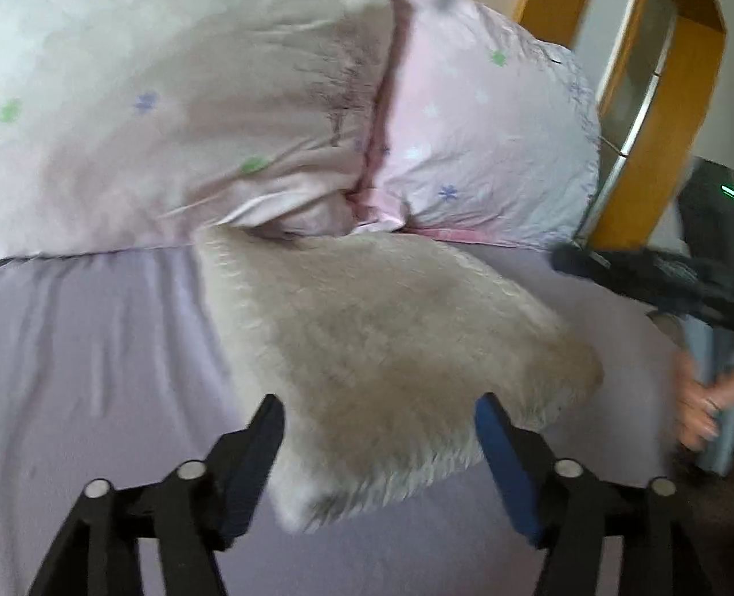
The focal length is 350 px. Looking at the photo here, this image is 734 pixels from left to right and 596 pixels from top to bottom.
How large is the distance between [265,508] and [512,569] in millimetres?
145

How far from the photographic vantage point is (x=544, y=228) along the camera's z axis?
0.502 meters

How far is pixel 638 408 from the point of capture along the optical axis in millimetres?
300

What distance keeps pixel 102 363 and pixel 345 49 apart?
13.07 inches

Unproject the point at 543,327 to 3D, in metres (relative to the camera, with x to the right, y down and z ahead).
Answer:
(0.139, 0.022, 0.252)

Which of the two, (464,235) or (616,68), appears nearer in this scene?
(464,235)

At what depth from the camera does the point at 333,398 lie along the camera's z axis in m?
0.143

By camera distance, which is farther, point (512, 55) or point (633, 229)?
point (633, 229)

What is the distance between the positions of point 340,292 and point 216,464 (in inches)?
5.94

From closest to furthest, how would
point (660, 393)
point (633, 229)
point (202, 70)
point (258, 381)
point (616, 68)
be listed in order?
point (258, 381) < point (202, 70) < point (660, 393) < point (616, 68) < point (633, 229)

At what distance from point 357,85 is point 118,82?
0.228m

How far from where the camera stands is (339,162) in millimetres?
344

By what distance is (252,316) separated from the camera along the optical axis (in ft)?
0.581

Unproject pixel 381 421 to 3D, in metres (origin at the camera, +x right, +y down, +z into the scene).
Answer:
(0.006, 0.052, 0.141)

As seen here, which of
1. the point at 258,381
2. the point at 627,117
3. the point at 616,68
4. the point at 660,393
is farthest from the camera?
the point at 627,117

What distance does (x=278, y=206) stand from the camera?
0.312 metres

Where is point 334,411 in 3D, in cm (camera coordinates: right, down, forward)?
(-1.3, 4.6, 13.7)

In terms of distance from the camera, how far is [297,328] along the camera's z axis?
0.173 m

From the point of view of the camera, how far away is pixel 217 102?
235 millimetres

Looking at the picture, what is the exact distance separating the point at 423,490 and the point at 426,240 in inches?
9.43

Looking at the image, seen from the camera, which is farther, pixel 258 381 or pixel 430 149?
pixel 430 149

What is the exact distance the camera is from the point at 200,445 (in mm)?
159

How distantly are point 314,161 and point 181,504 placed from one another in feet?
1.036
